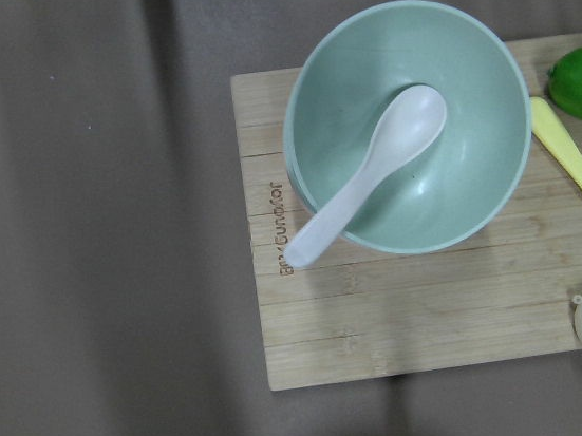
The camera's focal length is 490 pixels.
sensor-to-spot at pixel 337,289 distance (centimetres)	36.7
the spot at pixel 121,149 camera depth (centimetres)	37.9
real distance the spot at pixel 575,303 to the spot at pixel 364,413 (centimetres)	18.0
the spot at pixel 121,393 z-depth (centimetres)	37.0
the spot at pixel 175,352 distance from viewpoint (centimetres)	37.2
3D dist the spot at pixel 121,149 to the spot at pixel 121,393 (centimetres)	18.7
3D distance between the spot at pixel 493,299 and the spot at pixel 337,289 (centimetres)	11.9
